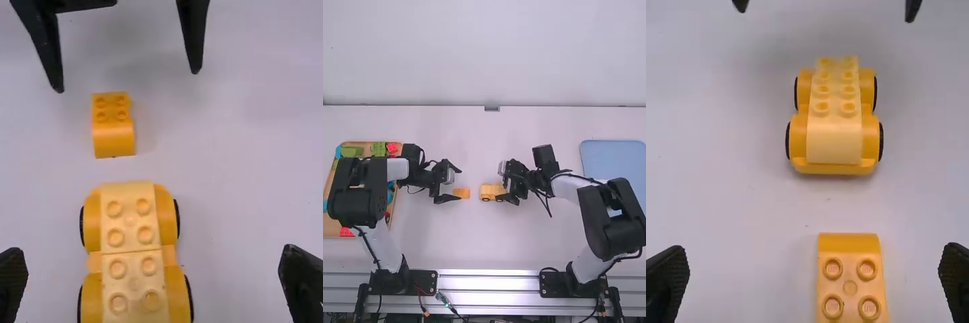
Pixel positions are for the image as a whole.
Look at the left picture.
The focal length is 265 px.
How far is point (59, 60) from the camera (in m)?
0.181
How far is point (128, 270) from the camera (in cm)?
13.3
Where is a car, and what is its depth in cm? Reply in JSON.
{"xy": [132, 255], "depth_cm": 13.6}
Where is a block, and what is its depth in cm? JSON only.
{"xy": [114, 128], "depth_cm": 20.2}
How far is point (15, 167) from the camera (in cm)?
20.6
